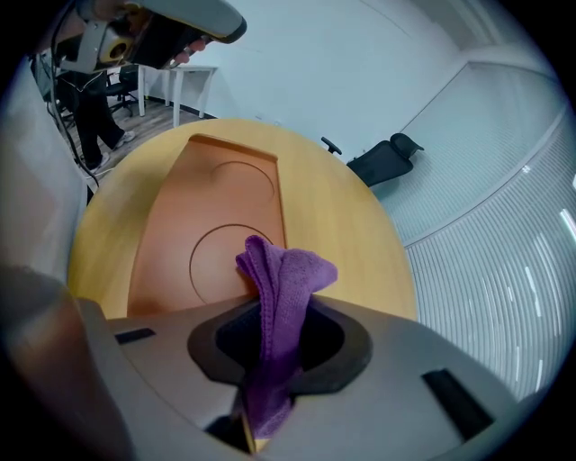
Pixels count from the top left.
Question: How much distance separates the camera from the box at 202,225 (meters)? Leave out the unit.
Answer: 0.118

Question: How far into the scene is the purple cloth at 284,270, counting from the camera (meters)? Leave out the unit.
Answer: 0.090

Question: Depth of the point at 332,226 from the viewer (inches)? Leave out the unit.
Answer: 13.1

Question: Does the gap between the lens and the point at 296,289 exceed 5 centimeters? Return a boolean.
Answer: true

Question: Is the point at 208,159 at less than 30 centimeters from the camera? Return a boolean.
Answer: true

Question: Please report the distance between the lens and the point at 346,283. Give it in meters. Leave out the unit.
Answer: 0.264

